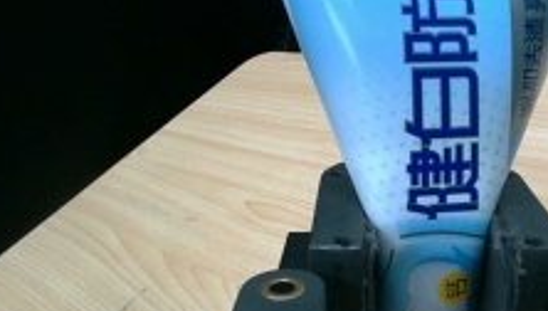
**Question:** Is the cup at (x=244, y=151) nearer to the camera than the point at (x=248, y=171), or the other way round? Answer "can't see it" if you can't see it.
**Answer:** can't see it

